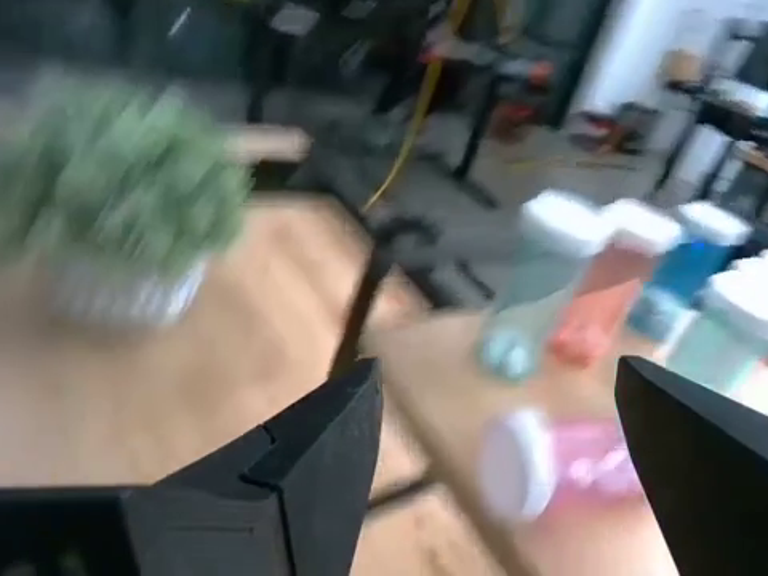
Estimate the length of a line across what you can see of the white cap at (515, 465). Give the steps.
Real size ≈ 2.1 cm
Opposite edges: (479, 471), (553, 460)
Apparent size = √((553 - 479)² + (471 - 460)²) = 75 px
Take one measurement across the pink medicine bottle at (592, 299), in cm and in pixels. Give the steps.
Real size ≈ 6.6 cm
Opposite edges: (557, 356), (650, 209)
Apparent size = √((650 - 557)² + (356 - 209)²) = 174 px
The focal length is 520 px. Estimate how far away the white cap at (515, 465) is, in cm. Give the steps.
Depth = focal length × real size / apparent size = 520 × 2.1 / 75 = 14.6 cm
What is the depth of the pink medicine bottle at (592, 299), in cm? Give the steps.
Depth = focal length × real size / apparent size = 520 × 6.6 / 174 = 19.7 cm
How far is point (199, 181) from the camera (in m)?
0.305
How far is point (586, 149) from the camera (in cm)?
510.6
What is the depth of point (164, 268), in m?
0.294
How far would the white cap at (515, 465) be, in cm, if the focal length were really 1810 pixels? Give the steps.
Depth = focal length × real size / apparent size = 1810 × 2.1 / 75 = 50.7 cm
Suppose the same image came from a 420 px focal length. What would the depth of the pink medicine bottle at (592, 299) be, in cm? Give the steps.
Depth = focal length × real size / apparent size = 420 × 6.6 / 174 = 15.9 cm
